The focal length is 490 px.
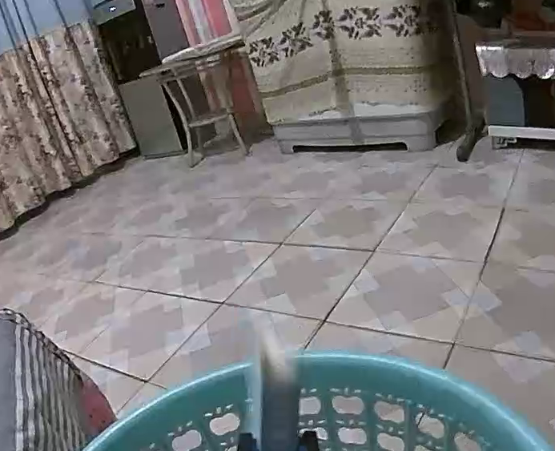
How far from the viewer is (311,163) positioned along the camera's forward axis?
2097mm

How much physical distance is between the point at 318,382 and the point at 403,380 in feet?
0.15

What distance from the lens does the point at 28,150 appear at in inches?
101.78

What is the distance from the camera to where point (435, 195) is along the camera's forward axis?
1.54 meters

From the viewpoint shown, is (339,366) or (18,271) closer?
(339,366)

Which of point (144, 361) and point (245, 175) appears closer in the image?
point (144, 361)

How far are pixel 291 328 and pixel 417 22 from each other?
4.222ft

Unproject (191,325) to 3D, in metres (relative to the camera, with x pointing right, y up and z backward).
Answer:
(-0.222, -0.253, -1.231)

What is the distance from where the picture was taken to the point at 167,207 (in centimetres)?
207.7

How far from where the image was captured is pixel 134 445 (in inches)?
9.19

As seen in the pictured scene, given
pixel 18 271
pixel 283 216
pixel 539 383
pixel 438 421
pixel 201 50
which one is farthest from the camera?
pixel 201 50

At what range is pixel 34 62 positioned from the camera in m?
2.54

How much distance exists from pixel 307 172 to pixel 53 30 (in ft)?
6.06

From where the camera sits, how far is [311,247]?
143.7 cm

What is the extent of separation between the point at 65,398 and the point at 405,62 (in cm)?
171.7

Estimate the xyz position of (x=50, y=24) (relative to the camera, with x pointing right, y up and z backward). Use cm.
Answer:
(-132.9, 126.0, -256.8)

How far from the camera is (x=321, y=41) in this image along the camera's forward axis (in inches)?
74.22

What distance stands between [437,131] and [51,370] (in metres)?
1.83

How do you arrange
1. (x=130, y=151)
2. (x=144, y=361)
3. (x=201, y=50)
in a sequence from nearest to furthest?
(x=144, y=361)
(x=201, y=50)
(x=130, y=151)

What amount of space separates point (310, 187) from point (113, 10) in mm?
1722

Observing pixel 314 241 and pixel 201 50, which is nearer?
pixel 314 241

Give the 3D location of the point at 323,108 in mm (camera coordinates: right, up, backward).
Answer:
(190, 497, -2042)

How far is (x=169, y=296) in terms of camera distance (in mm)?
1391
